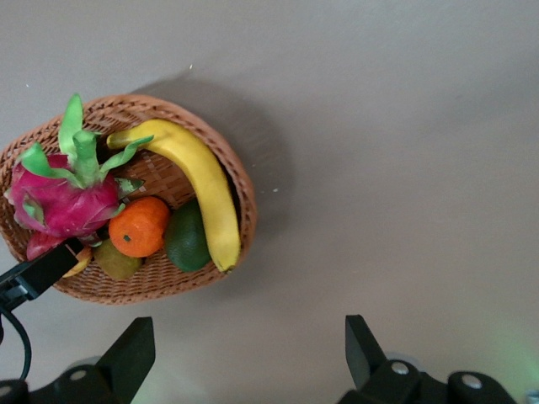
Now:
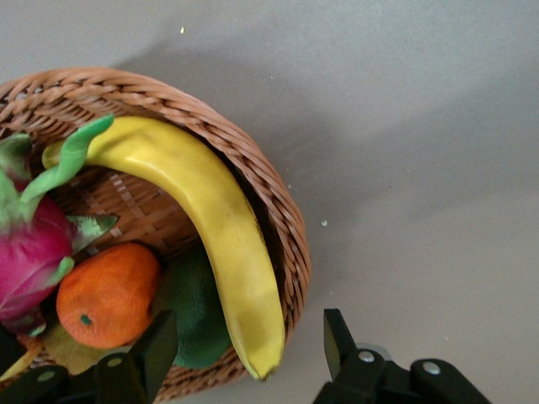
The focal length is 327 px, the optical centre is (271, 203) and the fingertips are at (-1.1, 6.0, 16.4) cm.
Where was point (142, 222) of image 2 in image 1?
[160, 183]
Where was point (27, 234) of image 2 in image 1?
[99, 188]
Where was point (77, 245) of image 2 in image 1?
[120, 196]
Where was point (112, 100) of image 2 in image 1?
[149, 112]
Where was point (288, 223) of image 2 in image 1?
[242, 186]
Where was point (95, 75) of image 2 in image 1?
[142, 99]
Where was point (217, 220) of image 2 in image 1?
[205, 182]
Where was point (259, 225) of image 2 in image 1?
[229, 186]
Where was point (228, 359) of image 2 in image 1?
[209, 269]
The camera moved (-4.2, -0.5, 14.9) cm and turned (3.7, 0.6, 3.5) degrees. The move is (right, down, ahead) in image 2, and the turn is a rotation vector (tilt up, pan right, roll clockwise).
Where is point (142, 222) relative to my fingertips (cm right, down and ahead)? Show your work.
In image 1: (160, 183)
Lens distortion: small
Corrected for the turn = (160, 183) rotated by (-3.7, -0.6, -3.5) degrees = (156, 211)
Disparity in x = 156 - 142 = 14 px
Pixels from centre = 156 - 271 = -115 px
Depth = (focal length * move right - pixels from centre * move ahead) / disparity = (327 * (-4.2) - (-115) * 14.9) / 14 = (-1373.4 - (-1713.5)) / 14 = 340.1 / 14 = 24.3 cm
Right of the camera = (x - centre x) * depth / focal length = (142 - 271) * 24.3 / 327 = -9.6 cm
Down from the camera = (y - centre y) * depth / focal length = (222 - 203) * 24.3 / 327 = 1.4 cm
From the fingertips = (right, down, depth) - fingertips = (-9.6, 1.4, 24.3) - (-1.1, 6.0, 16.4) = (-8.5, -4.6, 7.9) cm
Between the fingers? no
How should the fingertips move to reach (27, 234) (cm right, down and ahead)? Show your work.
In image 1: (99, 188)
Lens distortion: small
Corrected for the turn = (99, 188) rotated by (-3.7, -0.6, -3.5) degrees = (95, 220)
Disparity in x = 95 - 27 = 68 px
Pixels from centre = 95 - 271 = -176 px
Depth = (focal length * move right - pixels from centre * move ahead) / disparity = (327 * (-4.2) - (-176) * 14.9) / 68 = (-1373.4 - (-2622.4)) / 68 = 1249 / 68 = 18.4 cm
Right of the camera: about -13.9 cm
Down from the camera: about 1.8 cm
From the fingertips = (right, down, depth) - fingertips = (-13.9, 1.8, 18.4) - (-1.1, 6.0, 16.4) = (-12.8, -4.2, 2.0) cm
Between the fingers? no
